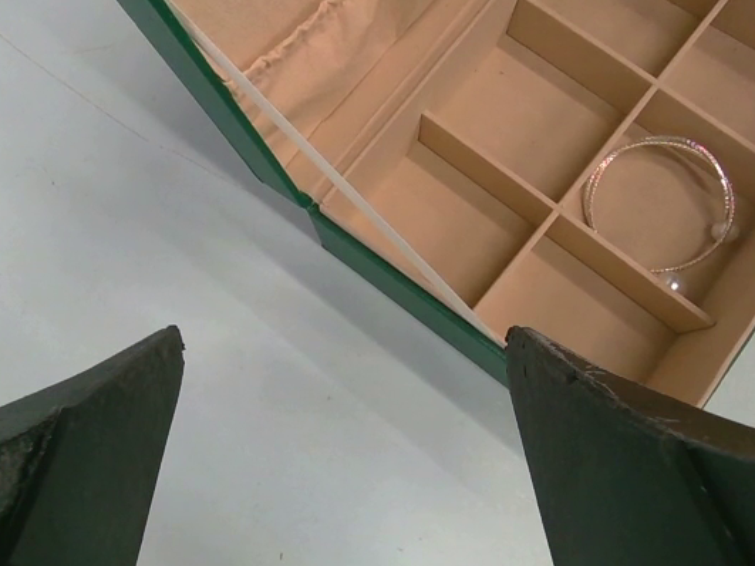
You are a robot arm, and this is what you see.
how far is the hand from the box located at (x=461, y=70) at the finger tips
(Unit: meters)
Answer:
I estimate 0.182 m.
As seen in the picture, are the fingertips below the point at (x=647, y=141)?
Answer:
Yes.
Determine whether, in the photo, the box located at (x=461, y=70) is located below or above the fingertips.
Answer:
The box located at (x=461, y=70) appears above the fingertips in the photo.
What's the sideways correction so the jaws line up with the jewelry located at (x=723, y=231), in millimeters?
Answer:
184 mm to the right, roughly.
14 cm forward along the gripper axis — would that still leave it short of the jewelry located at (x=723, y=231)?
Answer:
no
